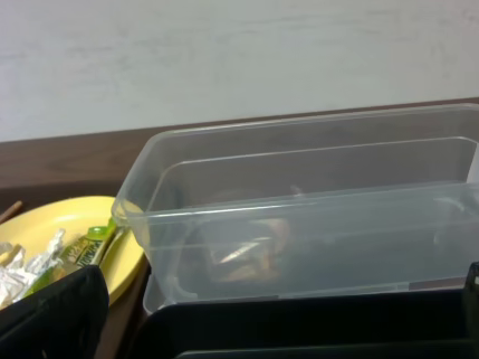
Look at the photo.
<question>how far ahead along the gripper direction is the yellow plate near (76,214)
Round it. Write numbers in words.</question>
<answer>eleven inches</answer>
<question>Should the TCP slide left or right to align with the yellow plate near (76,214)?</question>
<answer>left</answer>
